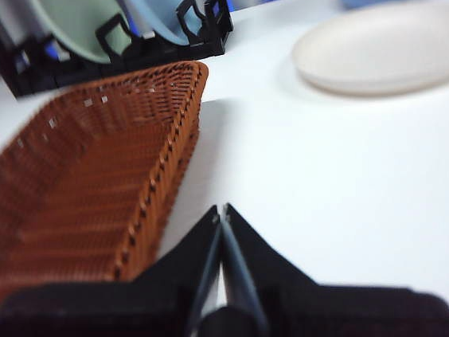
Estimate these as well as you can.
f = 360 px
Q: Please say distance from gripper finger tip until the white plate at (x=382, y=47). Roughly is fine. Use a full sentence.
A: The white plate at (x=382, y=47) is located 38 cm from the end effector's fingertips.
